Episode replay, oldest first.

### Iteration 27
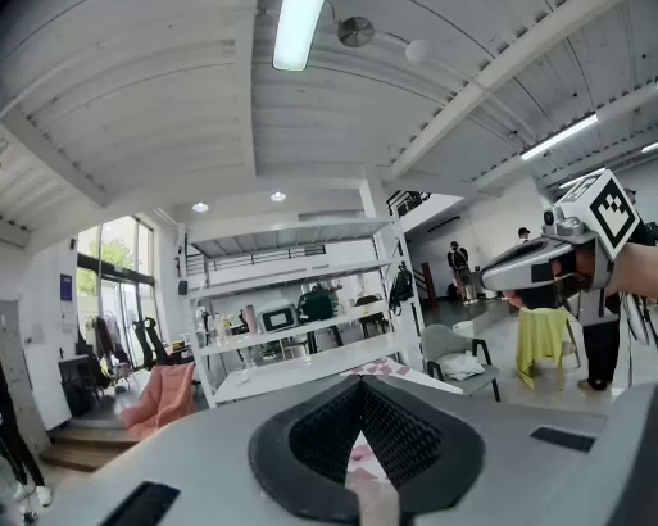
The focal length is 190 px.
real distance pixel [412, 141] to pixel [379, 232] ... 1.3 m
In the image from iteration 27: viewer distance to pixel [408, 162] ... 2.3 m

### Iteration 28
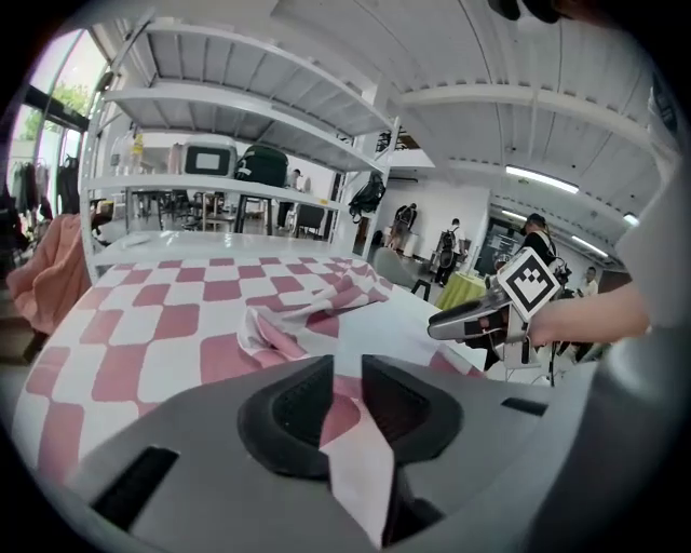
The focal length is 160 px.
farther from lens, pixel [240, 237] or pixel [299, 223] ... pixel [299, 223]
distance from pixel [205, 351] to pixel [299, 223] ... 2.4 m
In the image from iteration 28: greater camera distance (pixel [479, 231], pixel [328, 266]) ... pixel [479, 231]
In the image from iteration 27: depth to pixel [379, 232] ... 2.4 m
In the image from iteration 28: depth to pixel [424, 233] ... 4.4 m
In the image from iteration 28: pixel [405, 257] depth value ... 4.5 m
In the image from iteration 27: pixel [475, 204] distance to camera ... 4.0 m
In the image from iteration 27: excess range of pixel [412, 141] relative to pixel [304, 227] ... 0.4 m
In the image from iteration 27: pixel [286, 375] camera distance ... 1.5 m
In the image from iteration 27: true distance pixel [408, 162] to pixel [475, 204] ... 3.1 m
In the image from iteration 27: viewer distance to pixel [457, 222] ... 4.5 m
